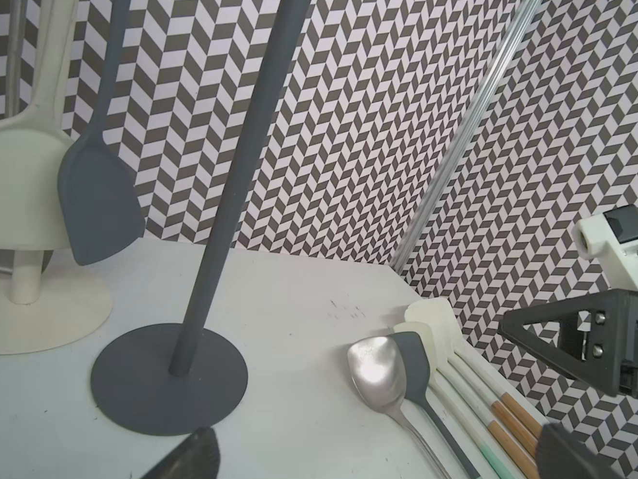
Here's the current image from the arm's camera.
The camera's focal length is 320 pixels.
From the viewpoint of this photo, the point at <201, 87> is 52.2 centimetres away.
Of the point at <627, 118> and the point at <4, 318>, the camera is farther from the point at <627, 118>.
The camera is separated from the point at <402, 347> by 49.1 centimetres.
The point at <94, 260> and the point at <402, 347> are 39.8 centimetres apart.
